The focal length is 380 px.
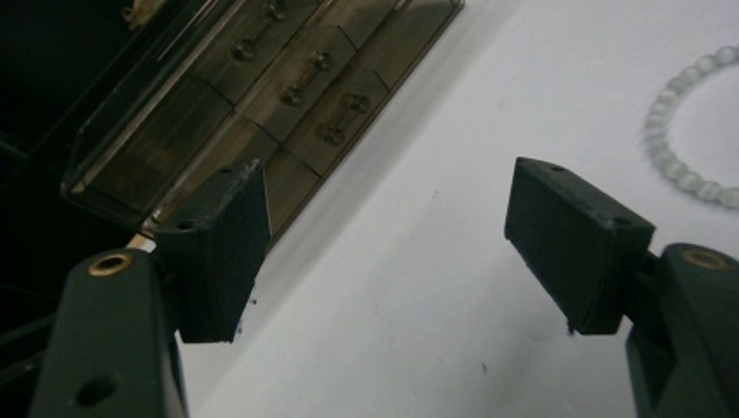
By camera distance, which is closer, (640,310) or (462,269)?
(640,310)

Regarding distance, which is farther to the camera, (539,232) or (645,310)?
(539,232)

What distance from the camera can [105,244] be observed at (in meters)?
1.143

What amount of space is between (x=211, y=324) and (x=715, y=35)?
19.5 cm

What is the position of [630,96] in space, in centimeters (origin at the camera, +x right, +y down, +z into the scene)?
(10.3, -4.5, 14.8)

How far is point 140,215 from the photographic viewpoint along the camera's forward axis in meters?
0.186

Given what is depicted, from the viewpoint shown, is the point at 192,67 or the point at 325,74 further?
the point at 325,74

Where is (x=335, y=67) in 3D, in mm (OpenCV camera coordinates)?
(-20, -81, 216)

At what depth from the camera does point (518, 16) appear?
0.213 meters

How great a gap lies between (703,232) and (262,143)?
19.1 cm

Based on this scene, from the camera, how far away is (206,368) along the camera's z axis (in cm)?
21.1

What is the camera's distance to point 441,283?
154 millimetres

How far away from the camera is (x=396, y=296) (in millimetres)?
164

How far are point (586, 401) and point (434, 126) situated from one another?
14.4 centimetres

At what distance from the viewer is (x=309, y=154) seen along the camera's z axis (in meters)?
0.227

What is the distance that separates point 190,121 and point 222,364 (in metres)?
0.131

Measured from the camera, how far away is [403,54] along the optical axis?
238 mm

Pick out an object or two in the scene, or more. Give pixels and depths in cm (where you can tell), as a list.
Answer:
- drawer box [288, 96]: 20.7 cm
- bracelet [670, 164]
